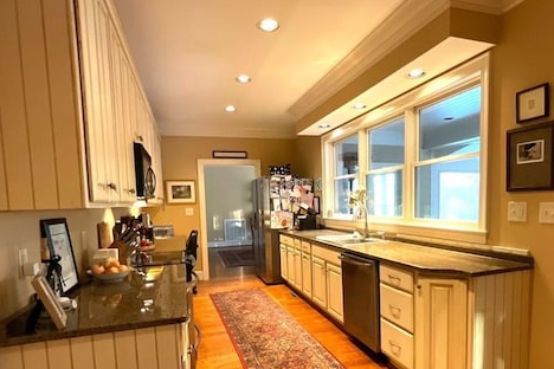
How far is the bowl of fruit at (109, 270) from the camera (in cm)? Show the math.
Edge pixels: (89, 271), (130, 271)
Real size ≈ 25.1 cm
Size in the image = 130 - 89 = 41 px
Focal length ≈ 340 px
Distance = focal length · real size / size in the image = 340 · 25.1 / 41 = 208.1 cm
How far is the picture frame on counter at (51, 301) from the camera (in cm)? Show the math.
Edge pixels: (33, 276), (65, 327)
Real size ≈ 22.2 cm
Size in the image = √((65 - 33)² + (327 - 276)²) = 60 px
Distance = focal length · real size / size in the image = 340 · 22.2 / 60 = 125.8 cm
